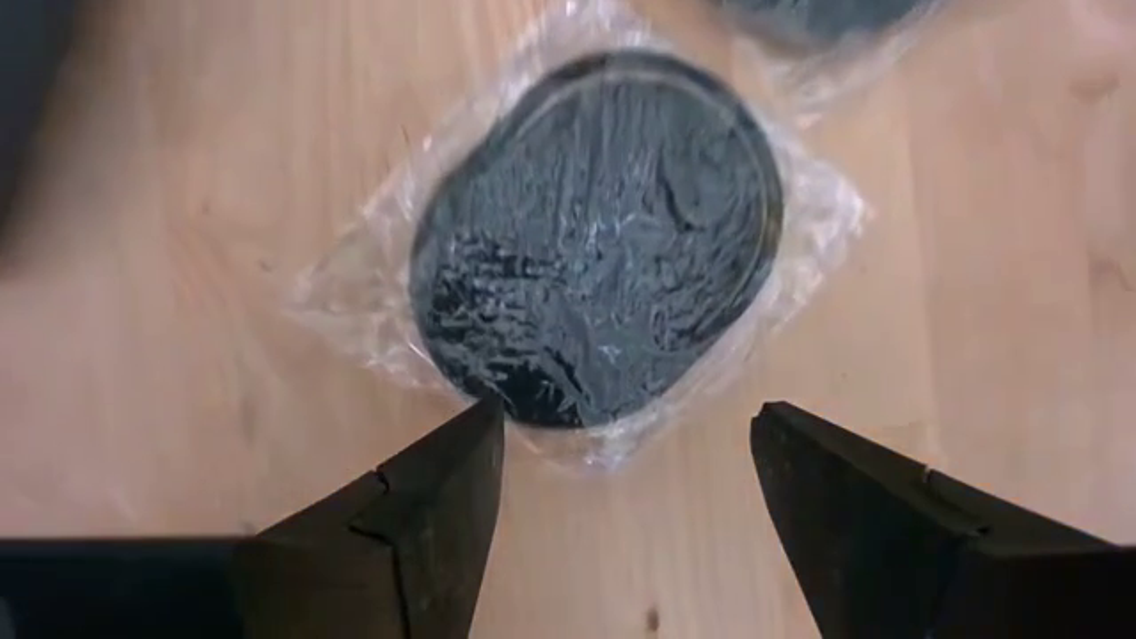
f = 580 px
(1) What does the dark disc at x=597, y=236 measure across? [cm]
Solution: Around 9.9 cm
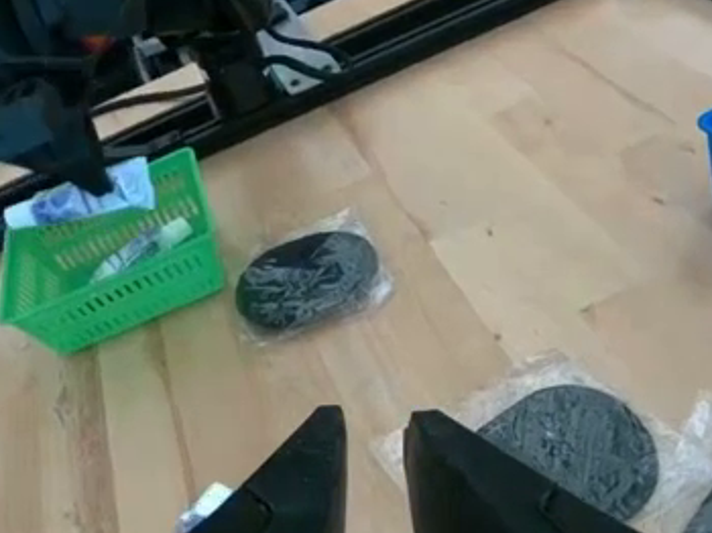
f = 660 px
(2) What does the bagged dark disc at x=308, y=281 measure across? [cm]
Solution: Around 9.7 cm
